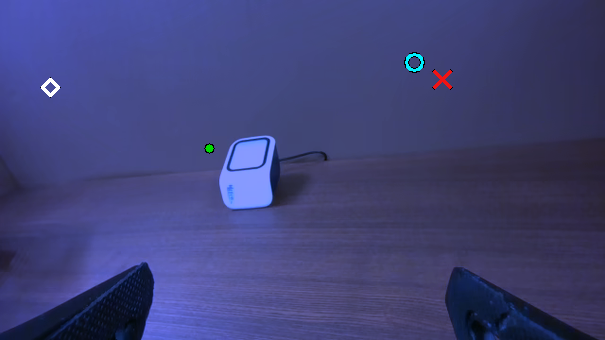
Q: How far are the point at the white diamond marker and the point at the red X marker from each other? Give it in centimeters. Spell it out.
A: eighty-five centimetres
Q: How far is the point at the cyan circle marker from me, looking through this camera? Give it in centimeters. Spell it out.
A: fifty-two centimetres
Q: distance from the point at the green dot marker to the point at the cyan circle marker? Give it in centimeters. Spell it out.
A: forty-six centimetres
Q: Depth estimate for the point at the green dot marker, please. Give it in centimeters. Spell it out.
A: seventy centimetres
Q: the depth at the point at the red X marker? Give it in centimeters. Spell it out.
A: fifty-two centimetres
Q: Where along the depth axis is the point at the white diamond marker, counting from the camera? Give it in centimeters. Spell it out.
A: seventy-one centimetres
